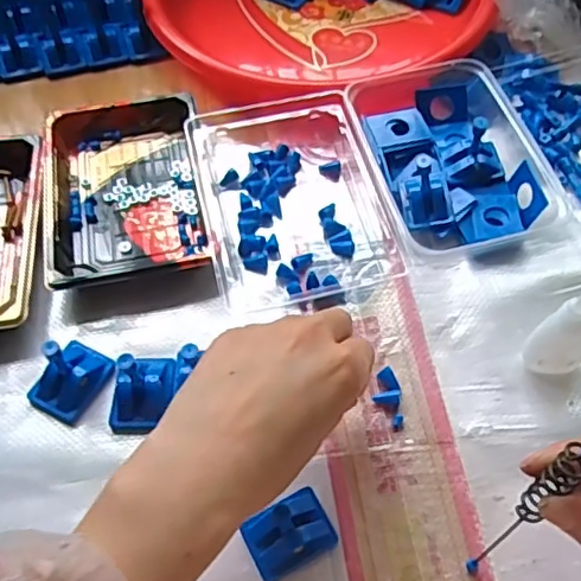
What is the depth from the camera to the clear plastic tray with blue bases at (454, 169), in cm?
48.9
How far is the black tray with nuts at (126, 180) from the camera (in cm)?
48.3
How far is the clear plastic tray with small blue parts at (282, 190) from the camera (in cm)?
47.8
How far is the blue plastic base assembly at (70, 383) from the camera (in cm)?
39.5
